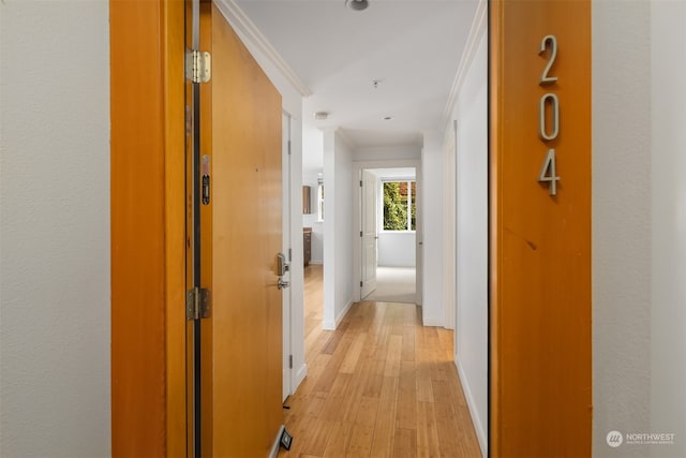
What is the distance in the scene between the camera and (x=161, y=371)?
841 millimetres

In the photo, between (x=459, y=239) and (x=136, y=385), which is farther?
(x=459, y=239)

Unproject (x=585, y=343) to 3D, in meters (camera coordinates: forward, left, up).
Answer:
(0.68, -0.51, -0.24)

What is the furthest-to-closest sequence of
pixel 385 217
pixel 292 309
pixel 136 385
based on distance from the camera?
1. pixel 385 217
2. pixel 292 309
3. pixel 136 385

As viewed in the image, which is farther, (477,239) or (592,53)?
(477,239)

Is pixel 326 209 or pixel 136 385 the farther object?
pixel 326 209

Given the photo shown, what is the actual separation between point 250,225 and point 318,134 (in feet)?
10.8

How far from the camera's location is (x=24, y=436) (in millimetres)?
672

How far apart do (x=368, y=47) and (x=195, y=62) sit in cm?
135

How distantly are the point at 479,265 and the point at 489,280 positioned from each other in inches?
44.7

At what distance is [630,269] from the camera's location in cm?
70

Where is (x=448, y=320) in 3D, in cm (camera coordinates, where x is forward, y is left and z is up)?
(380, -125, -108)

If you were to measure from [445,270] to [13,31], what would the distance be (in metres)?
3.76

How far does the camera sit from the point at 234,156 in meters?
1.19

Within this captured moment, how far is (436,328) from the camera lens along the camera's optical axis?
380 cm

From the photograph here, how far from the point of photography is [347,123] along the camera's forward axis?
369 centimetres

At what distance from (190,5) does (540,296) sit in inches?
47.0

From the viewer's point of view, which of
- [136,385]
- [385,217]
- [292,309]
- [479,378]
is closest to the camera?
[136,385]

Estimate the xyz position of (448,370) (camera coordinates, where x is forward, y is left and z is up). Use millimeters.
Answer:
(2744, -901, -1207)

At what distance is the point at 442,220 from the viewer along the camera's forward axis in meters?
3.88

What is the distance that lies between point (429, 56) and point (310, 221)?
7159 mm

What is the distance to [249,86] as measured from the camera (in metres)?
1.32

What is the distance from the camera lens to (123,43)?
84cm
